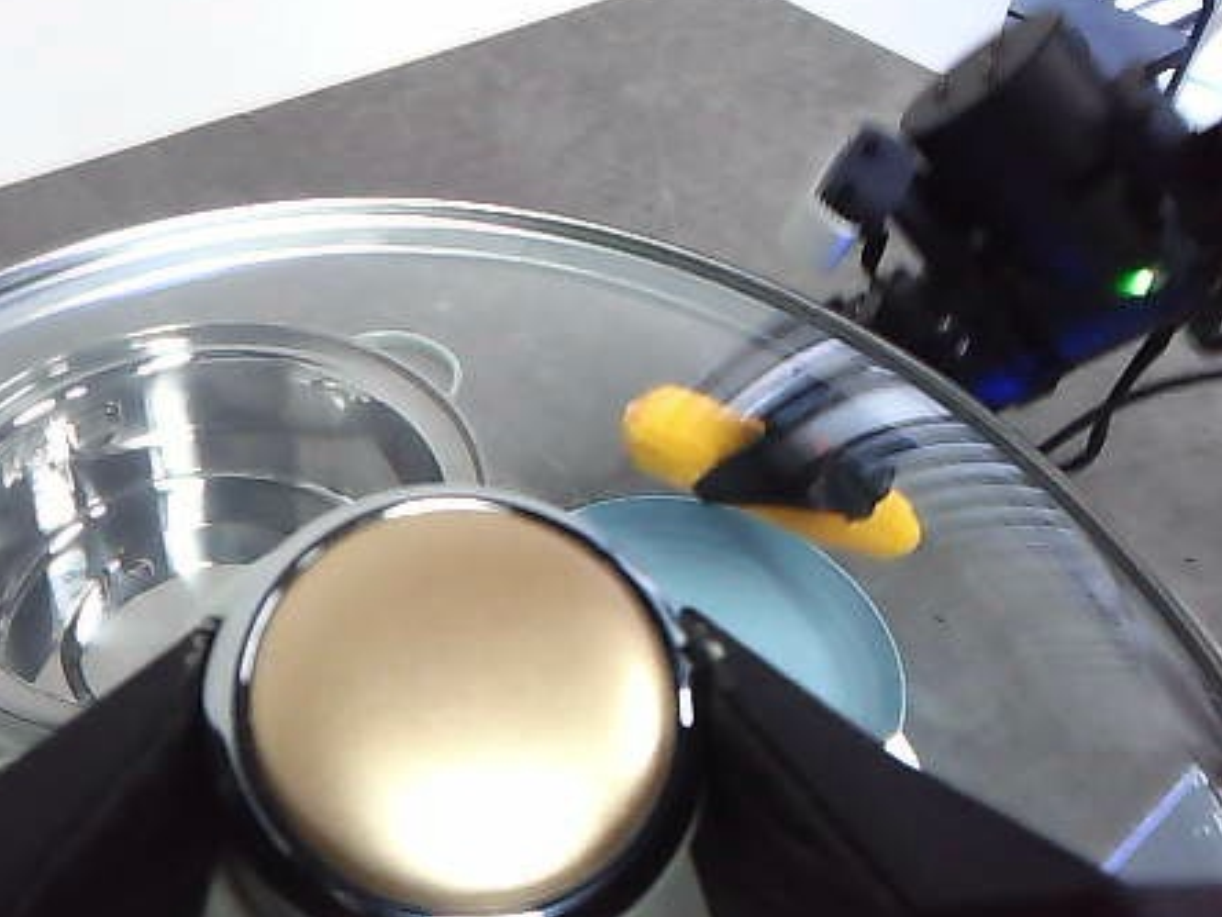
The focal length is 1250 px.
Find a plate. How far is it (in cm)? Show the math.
Position in the image: (805, 607)
Opposite edges: (611, 501), (903, 677)
Apparent span = √((903 − 611)² + (677 − 501)²) = 341 px
Real span ≈ 17.1 cm
Distance = focal length × real span ÷ apparent span = 1250 × 17.1 ÷ 341 = 62.7 cm
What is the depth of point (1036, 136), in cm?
41.3
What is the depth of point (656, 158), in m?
0.99
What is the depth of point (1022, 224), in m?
0.43
